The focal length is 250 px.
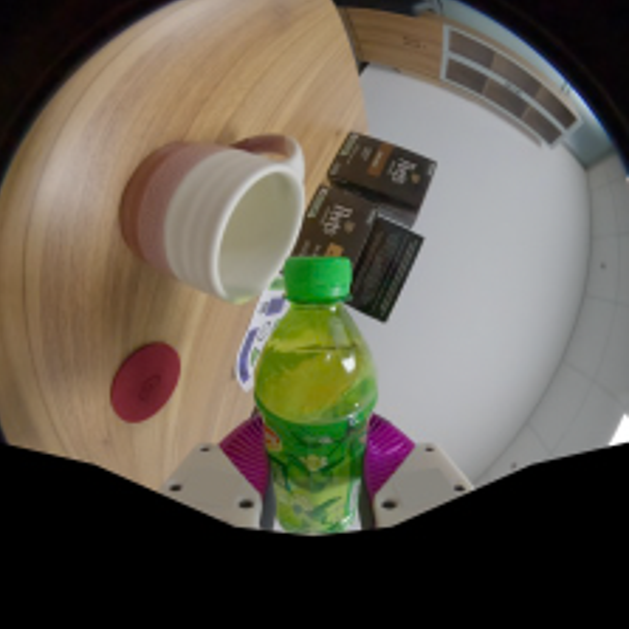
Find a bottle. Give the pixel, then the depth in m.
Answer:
[311, 393], 0.086 m

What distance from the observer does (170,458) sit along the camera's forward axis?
26.3 cm

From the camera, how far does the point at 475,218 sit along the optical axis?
118.3 cm

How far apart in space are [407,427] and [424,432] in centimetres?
14.5

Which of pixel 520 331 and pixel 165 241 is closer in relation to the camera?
pixel 165 241

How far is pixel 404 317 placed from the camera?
1423 mm

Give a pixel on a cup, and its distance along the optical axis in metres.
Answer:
(218, 215), 0.081 metres

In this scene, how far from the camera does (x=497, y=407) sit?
4.303 feet

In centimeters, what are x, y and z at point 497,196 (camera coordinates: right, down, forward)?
(118.0, -75.7, 109.6)

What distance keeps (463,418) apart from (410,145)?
188.7 centimetres

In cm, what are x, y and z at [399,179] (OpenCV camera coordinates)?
(11.9, -19.1, 29.5)

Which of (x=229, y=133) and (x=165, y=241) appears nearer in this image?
(x=165, y=241)

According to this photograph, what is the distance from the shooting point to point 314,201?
325mm

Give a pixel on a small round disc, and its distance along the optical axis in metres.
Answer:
[145, 382], 0.172 metres

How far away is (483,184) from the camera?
1.113 meters

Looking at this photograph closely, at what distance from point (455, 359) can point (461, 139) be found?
148.2 cm

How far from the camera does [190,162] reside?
8.6cm

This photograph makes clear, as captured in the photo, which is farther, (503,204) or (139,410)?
(503,204)

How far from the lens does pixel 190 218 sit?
0.274 ft

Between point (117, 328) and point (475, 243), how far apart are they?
161.5 cm

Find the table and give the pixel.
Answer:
[111,167]
